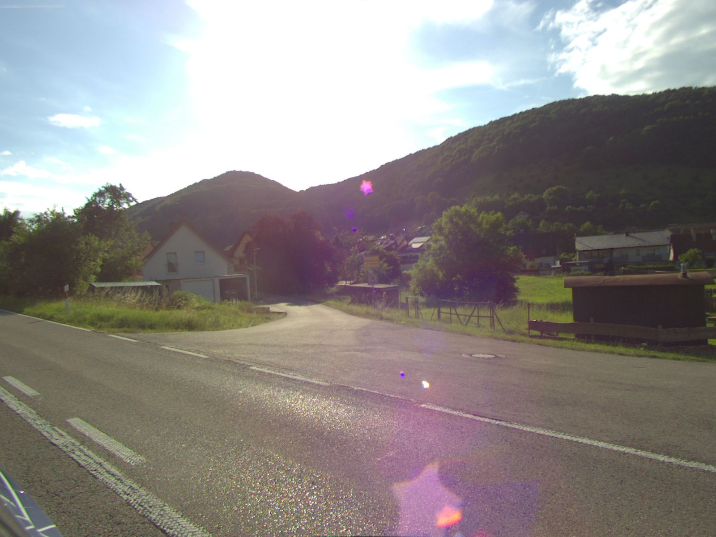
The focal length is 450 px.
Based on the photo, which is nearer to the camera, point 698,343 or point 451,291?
point 698,343

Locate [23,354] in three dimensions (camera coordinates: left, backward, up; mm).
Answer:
(6322, -8539, -1582)

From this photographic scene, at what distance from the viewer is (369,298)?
32.7 metres

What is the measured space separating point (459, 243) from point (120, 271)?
1044 inches

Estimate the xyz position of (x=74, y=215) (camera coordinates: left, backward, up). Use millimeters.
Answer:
(18000, -28643, 3238)

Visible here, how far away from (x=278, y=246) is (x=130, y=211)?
20.4 meters

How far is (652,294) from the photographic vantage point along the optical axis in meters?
12.4

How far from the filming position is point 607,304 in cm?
1287

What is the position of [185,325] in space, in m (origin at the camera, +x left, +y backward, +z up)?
(5.39, -14.09, -1.73)

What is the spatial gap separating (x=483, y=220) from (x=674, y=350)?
3129cm

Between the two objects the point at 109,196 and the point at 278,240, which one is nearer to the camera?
the point at 109,196

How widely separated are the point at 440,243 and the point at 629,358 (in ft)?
108

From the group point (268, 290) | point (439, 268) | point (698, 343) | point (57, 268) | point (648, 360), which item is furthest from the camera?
point (268, 290)

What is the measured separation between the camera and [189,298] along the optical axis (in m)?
31.4

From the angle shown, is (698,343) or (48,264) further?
(48,264)

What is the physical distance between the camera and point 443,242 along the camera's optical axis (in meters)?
42.1

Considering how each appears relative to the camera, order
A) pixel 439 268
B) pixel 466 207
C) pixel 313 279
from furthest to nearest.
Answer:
pixel 313 279, pixel 466 207, pixel 439 268

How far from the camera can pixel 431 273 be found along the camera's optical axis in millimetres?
38004

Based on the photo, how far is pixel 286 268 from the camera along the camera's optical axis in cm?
5048

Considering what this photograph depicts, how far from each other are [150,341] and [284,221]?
155ft

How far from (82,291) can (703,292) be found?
24987 mm

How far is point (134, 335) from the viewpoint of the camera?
11.5 metres

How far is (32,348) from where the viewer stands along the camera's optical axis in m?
9.27
